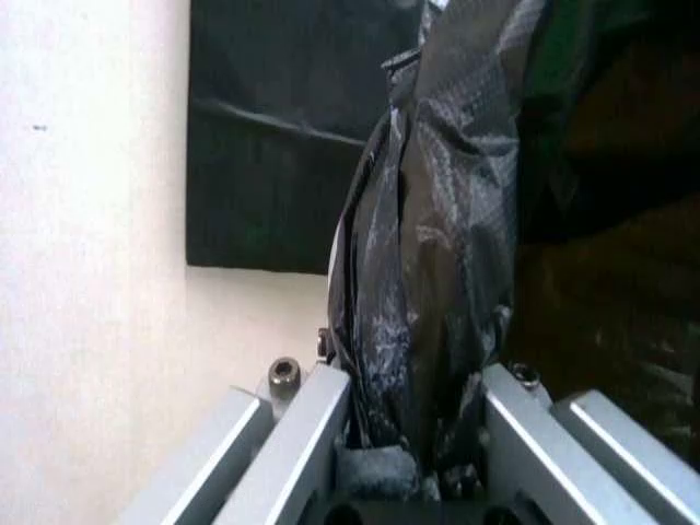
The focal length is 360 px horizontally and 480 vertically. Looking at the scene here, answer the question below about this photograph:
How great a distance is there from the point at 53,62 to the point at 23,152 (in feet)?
0.198

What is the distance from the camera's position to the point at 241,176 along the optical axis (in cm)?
34.9

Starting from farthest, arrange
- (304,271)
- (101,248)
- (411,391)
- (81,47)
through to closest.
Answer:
1. (304,271)
2. (101,248)
3. (81,47)
4. (411,391)

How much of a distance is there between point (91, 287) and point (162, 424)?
0.520ft

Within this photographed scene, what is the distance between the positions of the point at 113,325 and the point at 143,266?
5.7 centimetres

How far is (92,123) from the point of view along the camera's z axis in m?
0.298

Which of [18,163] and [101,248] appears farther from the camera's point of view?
[101,248]

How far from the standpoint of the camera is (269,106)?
0.338 metres

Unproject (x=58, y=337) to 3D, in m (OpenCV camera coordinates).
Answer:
(-0.281, 0.051, 0.339)

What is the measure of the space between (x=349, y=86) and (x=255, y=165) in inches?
4.50

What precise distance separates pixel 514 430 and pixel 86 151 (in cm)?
36.3

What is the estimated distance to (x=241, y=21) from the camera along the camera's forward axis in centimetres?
30.7

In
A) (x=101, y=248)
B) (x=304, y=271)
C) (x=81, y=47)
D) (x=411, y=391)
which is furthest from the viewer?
(x=304, y=271)

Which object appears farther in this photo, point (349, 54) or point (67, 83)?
point (349, 54)

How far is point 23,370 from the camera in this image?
1.097 feet

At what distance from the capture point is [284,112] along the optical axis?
0.346m

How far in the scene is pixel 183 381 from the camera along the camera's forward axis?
0.421 metres

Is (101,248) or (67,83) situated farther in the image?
(101,248)

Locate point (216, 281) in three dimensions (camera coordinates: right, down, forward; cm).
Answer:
(-15.0, 1.2, 39.9)

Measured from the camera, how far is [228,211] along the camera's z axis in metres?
0.357

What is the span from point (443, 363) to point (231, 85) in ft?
1.002

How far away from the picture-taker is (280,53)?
0.327 metres

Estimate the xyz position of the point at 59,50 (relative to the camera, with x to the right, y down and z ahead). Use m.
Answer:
(-0.227, -0.127, 0.274)
